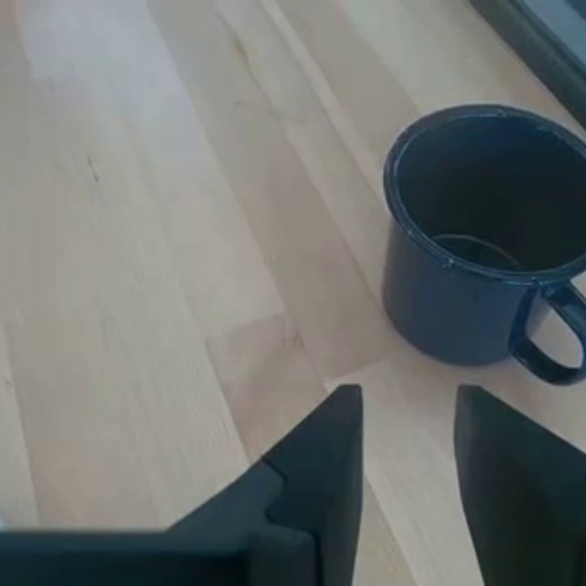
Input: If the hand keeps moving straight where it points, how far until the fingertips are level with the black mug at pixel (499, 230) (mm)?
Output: 231 mm.
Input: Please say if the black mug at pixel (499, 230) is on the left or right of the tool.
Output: Right.
